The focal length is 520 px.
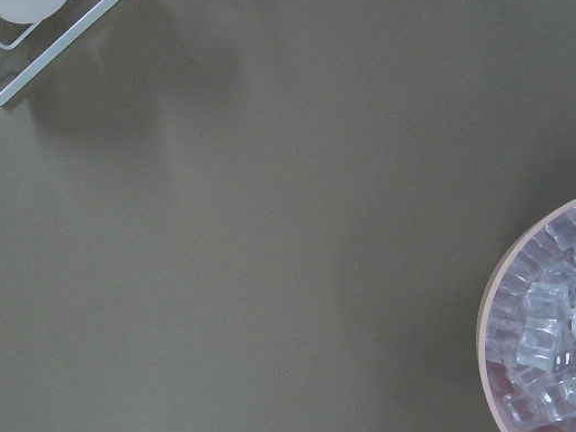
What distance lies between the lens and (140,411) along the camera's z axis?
433 mm

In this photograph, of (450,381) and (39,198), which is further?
(39,198)

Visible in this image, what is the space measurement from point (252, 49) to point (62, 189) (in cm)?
20.3

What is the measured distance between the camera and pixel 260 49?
1.403ft

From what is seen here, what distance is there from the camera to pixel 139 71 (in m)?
0.438

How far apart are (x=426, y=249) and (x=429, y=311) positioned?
0.048 metres

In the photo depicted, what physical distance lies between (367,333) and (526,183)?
168 millimetres

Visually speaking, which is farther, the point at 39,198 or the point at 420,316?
the point at 39,198

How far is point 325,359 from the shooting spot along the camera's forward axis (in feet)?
1.370

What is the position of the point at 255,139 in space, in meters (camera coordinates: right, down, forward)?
(-0.027, -0.063, 0.427)

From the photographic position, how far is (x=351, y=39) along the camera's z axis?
42.0cm

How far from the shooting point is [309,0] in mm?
424

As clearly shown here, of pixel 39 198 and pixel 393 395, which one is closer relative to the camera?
pixel 393 395

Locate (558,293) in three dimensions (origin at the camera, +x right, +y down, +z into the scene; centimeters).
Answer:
(17.4, 5.0, 34.0)

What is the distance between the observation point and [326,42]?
422 mm

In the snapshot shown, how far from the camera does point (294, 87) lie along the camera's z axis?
0.424 meters

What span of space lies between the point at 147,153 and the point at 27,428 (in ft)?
0.865

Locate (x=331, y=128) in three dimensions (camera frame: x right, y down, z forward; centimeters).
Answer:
(3.5, -7.0, 42.0)

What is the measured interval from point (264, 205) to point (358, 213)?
3.02 inches

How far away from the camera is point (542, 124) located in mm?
404

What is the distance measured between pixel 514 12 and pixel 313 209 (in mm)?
217
